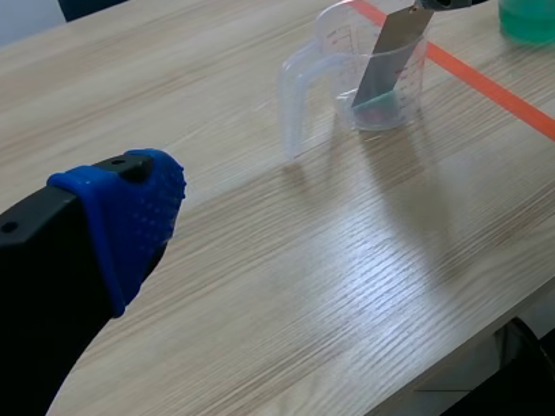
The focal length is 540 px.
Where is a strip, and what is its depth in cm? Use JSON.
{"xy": [495, 93], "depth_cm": 46.8}
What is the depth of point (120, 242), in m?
0.092
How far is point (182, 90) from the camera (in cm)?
52.5
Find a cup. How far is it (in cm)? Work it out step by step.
Pixel: (332, 52)
Edges: (279, 91), (425, 46)
Span in the image = sqrt((425 - 279)**2 + (91 - 46)**2) = 153 px
Physical span ~ 11.4 cm
Distance = focal length * physical span / span in the image = 540 * 11.4 / 153 = 40.2 cm
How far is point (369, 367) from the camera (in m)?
0.304
